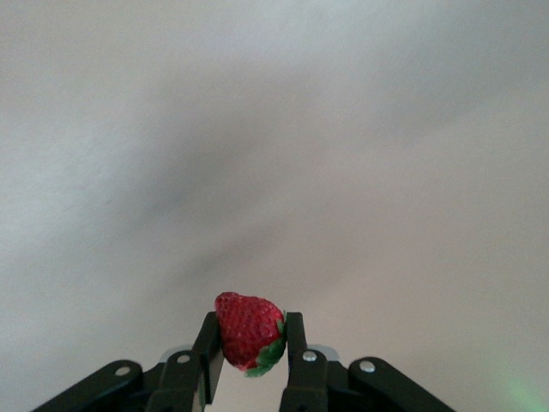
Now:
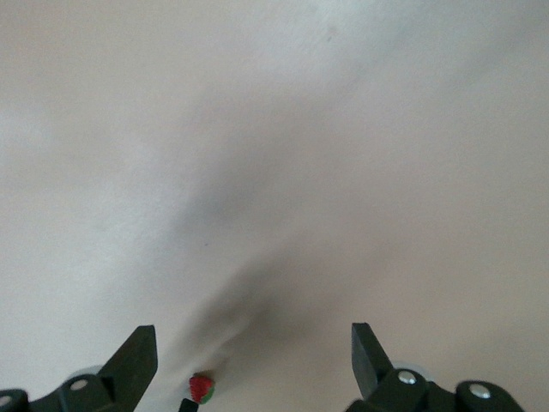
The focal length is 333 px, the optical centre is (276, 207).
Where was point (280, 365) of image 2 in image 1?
hidden
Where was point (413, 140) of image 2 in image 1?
[367, 113]
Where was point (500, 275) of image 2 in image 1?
[432, 280]
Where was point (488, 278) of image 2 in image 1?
[419, 281]
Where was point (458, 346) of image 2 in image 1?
[378, 348]
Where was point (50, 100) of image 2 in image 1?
out of view
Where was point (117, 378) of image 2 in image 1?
on the gripper
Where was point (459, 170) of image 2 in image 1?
[410, 158]
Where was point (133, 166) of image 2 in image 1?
[16, 82]
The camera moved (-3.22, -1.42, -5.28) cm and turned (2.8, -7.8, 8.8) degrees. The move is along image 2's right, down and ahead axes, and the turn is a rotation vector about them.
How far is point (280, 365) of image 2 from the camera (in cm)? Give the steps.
In image 1: hidden, so can't triangulate
Depth ≈ 45.0 cm
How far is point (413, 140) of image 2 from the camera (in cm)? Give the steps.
In image 1: (367, 113)
Lens distortion: small
With the camera's turn undone = (367, 113) rotated by (-2.8, 7.8, -8.8) degrees = (401, 110)
Parallax in y = 110 - 140 = -30 px
Pixels from centre = 110 - 207 = -97 px
Depth = (focal length * move down - pixels from centre * move ahead) / parallax = (333 * (-1.42) - (-97) * (-5.28)) / (-30) = (-472.86 - 512.16) / (-30) = -985.02 / (-30) = 32.8 cm
